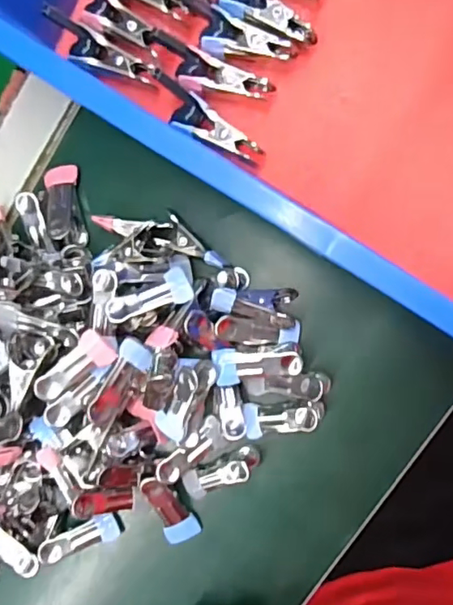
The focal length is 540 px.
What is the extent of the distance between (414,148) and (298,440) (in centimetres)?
19.3

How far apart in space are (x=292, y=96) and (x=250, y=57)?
0.101 ft

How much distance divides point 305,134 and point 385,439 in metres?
0.194

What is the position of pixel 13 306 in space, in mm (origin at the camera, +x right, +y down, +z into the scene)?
(-122, 4, 325)

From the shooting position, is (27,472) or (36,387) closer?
(36,387)

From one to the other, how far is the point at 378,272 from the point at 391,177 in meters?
0.073

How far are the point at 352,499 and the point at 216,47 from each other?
28.3 centimetres

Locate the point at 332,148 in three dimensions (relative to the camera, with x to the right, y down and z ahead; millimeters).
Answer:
(62, -87, 318)

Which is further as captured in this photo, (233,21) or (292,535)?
(292,535)

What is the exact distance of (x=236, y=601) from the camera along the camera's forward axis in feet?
1.145

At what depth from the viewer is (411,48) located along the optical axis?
31.6cm

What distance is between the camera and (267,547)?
0.348 metres

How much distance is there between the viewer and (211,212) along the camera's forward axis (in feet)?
1.173

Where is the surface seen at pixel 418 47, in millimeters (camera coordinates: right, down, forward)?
(110, -142, 316)

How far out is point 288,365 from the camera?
12.54 inches

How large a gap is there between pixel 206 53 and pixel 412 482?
1.333 ft

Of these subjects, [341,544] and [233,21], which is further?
[341,544]

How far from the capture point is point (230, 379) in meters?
0.330

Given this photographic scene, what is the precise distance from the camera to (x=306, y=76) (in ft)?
1.048

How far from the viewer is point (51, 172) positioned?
1.198 ft

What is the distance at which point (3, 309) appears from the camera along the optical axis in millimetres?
323
